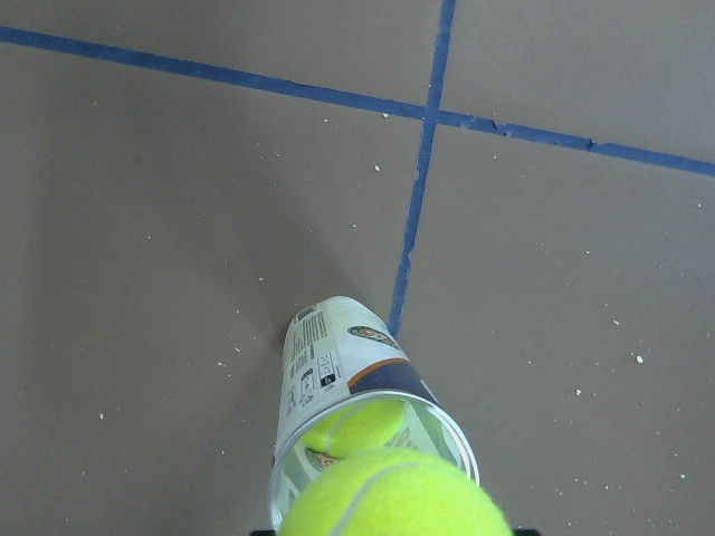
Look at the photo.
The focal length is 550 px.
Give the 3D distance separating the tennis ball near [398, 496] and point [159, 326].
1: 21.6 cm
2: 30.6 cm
2: 30.6 cm
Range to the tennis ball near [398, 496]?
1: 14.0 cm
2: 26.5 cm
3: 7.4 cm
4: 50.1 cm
1: 14.0 cm
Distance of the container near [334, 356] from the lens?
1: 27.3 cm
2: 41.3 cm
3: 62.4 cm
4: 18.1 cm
1: 27.3 cm
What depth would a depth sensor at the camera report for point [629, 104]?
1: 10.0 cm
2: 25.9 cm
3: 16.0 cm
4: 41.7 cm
4: 41.7 cm
